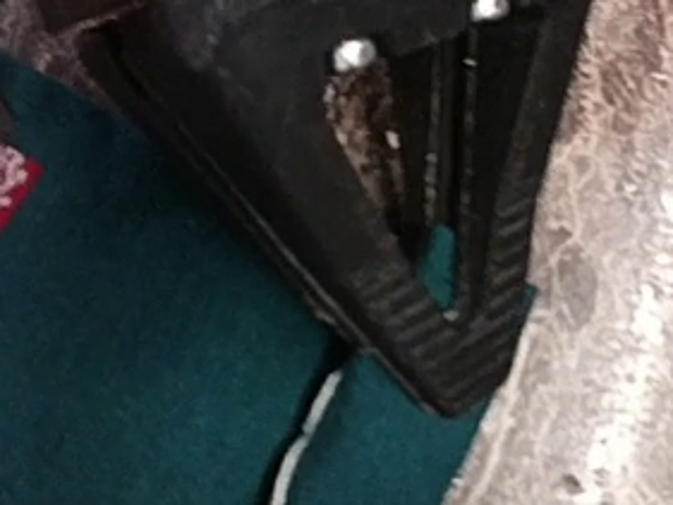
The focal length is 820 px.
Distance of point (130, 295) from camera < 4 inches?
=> No.
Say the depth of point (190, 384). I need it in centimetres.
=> About 13.9 centimetres.
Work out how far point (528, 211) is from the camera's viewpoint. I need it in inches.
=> About 4.7 inches.
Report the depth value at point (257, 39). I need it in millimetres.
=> About 84 millimetres.
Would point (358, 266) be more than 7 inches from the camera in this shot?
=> No.
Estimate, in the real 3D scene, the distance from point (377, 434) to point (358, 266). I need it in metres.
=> About 0.039 metres.
